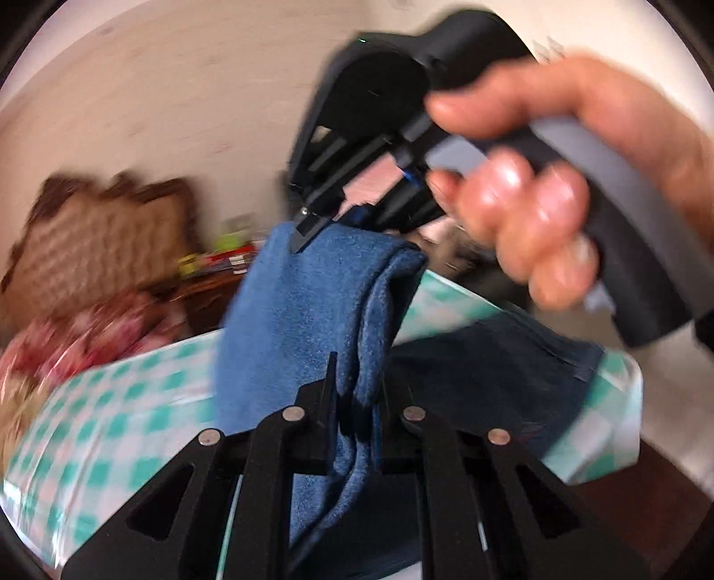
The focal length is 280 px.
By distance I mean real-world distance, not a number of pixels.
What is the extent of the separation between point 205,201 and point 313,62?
111.5cm

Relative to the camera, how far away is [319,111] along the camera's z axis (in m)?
0.10

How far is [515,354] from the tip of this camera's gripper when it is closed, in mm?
216

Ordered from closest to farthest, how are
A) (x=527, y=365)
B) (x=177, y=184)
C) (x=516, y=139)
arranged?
1. (x=516, y=139)
2. (x=527, y=365)
3. (x=177, y=184)

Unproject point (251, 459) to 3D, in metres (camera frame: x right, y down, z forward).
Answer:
(-0.025, 0.040, 0.055)

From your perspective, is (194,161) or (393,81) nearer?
(393,81)

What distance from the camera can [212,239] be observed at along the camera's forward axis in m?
1.44

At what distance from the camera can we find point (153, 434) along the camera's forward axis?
0.29 meters

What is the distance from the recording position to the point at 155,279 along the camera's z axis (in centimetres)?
128.8

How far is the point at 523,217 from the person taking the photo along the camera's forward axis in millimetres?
65

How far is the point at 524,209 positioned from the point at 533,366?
264 millimetres

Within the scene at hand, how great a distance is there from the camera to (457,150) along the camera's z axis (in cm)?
8.2

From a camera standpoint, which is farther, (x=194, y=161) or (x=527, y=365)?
(x=194, y=161)

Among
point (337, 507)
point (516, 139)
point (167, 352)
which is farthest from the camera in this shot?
point (167, 352)

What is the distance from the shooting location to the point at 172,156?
119.4 cm

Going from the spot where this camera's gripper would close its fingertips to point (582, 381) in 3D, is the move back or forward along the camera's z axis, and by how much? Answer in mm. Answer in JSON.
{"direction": "forward", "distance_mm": 75}

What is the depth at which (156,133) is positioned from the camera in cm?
110.1

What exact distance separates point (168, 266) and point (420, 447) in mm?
1655

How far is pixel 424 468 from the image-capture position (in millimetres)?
53

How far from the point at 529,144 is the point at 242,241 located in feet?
5.16

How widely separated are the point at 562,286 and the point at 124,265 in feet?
5.99

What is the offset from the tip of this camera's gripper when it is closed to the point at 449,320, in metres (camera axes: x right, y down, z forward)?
(0.155, 0.010, 0.316)

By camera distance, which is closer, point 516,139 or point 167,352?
point 516,139

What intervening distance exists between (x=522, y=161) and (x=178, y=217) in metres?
1.62

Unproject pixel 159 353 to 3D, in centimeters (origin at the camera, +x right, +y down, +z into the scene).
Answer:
(-47.2, 14.2, 52.8)

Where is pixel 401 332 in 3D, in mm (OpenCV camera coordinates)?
(73, 63, 445)

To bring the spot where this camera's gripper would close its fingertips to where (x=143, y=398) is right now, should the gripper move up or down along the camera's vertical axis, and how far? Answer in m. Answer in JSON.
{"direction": "down", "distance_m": 0.160}
